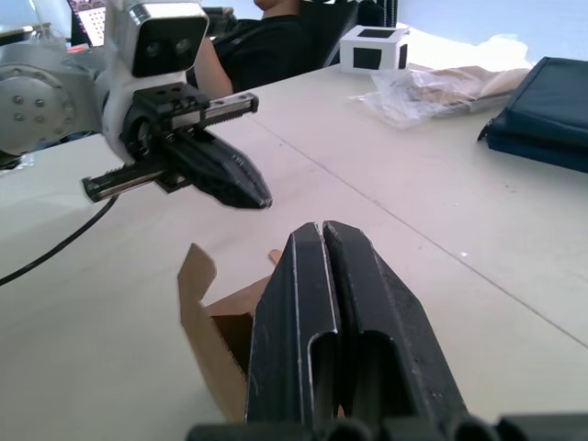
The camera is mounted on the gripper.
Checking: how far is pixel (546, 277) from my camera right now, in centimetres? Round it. I'd estimate 27 cm.
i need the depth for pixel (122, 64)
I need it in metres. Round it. It's roughly 0.21 m from the lens.
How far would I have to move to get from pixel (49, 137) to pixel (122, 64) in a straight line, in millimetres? Somewhere around 79 mm.
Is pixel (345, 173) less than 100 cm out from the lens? yes
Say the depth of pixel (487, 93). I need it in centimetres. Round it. The depth is 49 cm.
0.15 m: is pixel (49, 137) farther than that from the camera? yes
